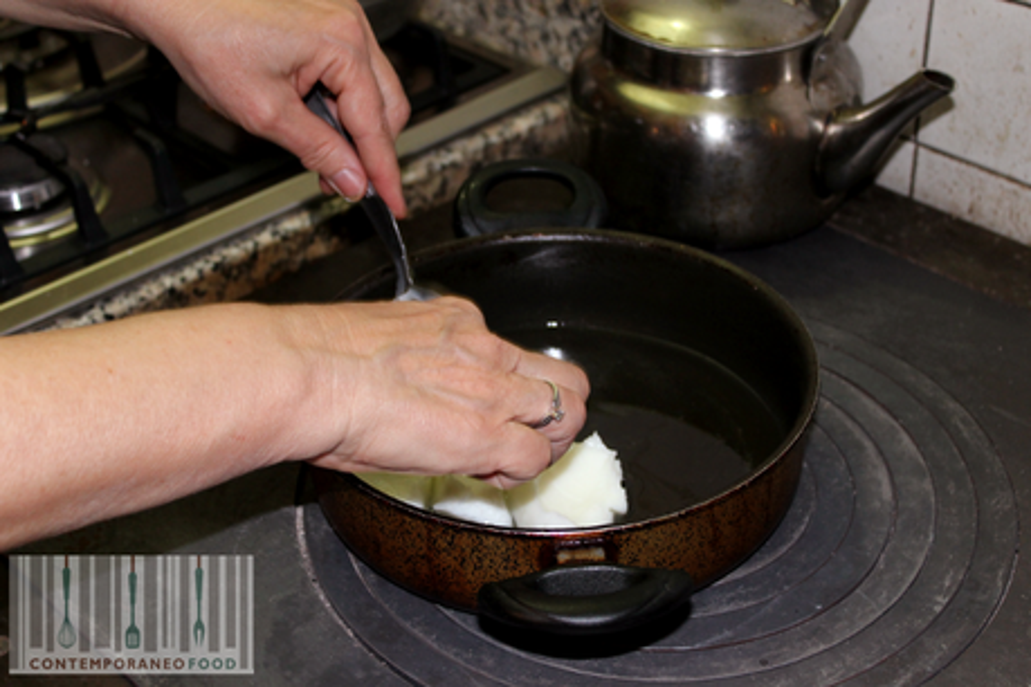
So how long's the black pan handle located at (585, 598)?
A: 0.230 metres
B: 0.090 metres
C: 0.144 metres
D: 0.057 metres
B
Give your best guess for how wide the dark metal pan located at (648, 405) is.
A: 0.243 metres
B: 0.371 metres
A
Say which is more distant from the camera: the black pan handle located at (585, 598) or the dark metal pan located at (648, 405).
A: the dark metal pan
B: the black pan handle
A
